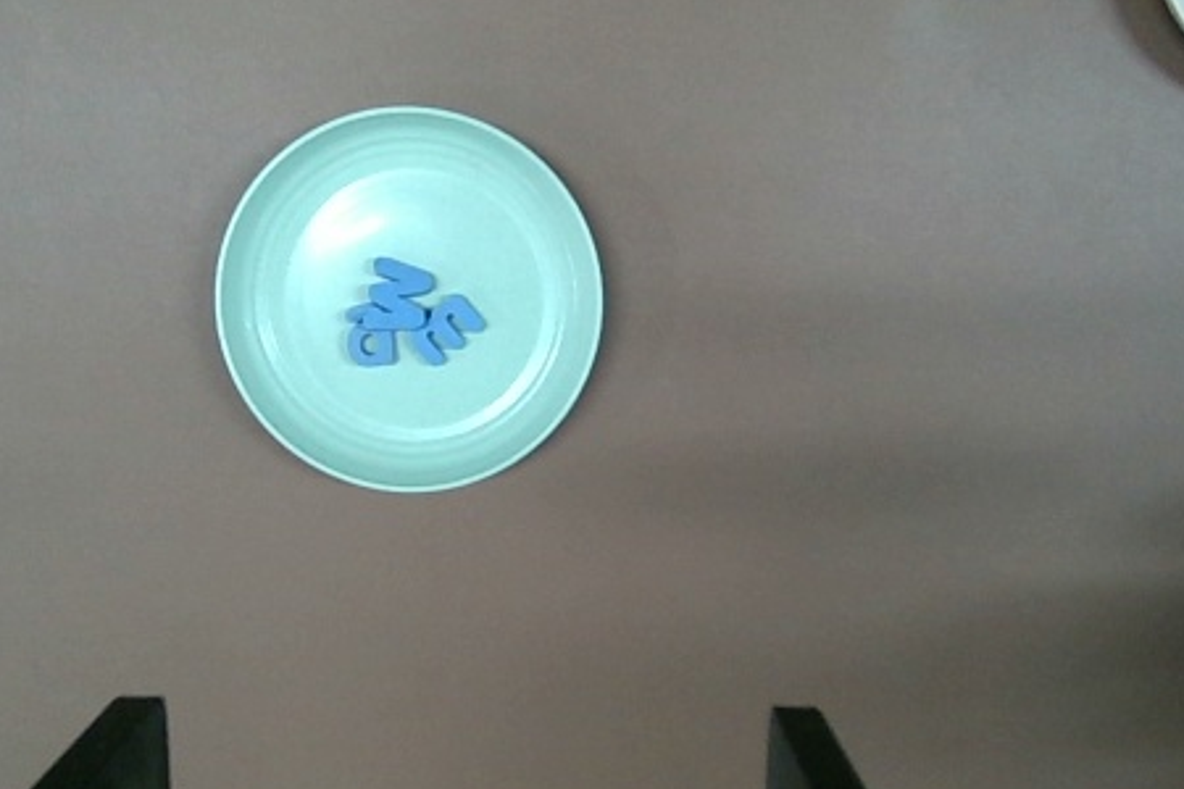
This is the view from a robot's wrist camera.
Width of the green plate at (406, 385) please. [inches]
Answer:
about 7.8 inches
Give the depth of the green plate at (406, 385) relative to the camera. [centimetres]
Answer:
about 55.5 centimetres
